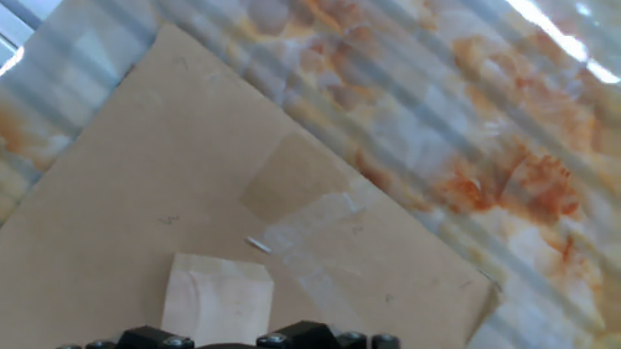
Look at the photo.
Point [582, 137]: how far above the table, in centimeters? 0.0 cm
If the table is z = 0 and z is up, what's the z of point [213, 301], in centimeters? 6.9 cm
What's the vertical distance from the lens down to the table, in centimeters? 38.0 cm
